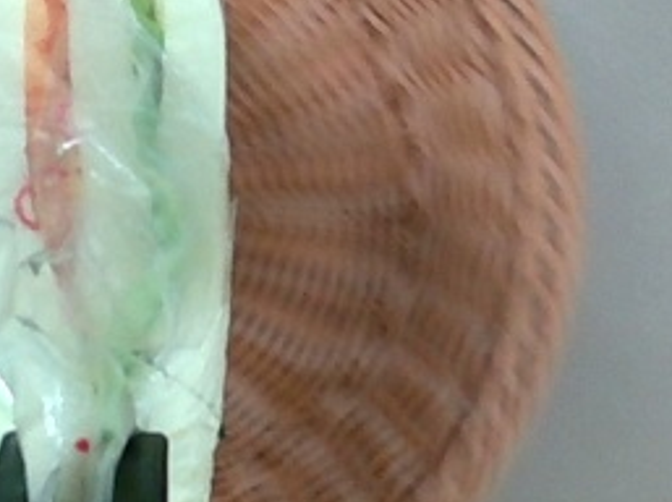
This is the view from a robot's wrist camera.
1. does the camera sit more than 20 centimetres from the surface at (95, 215)
no
2. does the camera sit more than 10 centimetres from the surface at (437, 192)
yes
3. does the camera sit more than 19 centimetres from the surface at (58, 142)
no
